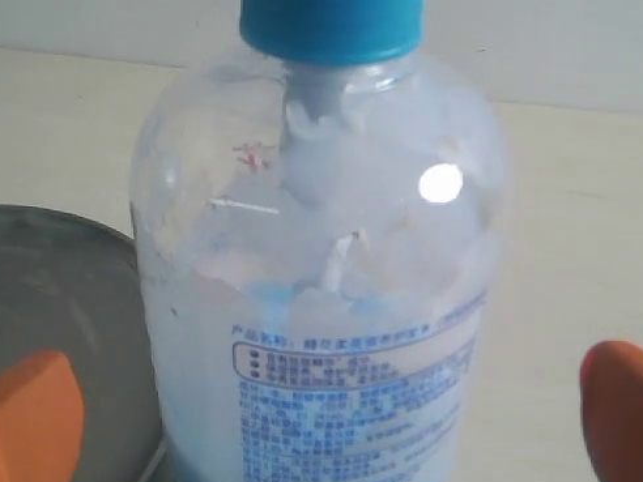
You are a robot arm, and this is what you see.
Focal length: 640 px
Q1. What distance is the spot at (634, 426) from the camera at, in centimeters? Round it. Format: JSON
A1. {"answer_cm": 10}

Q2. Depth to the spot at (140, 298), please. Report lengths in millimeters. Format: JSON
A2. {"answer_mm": 331}

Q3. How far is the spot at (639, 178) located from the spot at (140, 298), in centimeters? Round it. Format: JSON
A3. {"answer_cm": 35}

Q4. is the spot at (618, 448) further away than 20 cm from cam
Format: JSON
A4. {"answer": false}

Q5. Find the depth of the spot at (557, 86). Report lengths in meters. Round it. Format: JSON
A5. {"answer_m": 0.53}

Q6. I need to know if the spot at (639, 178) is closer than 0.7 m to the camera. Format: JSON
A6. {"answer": true}

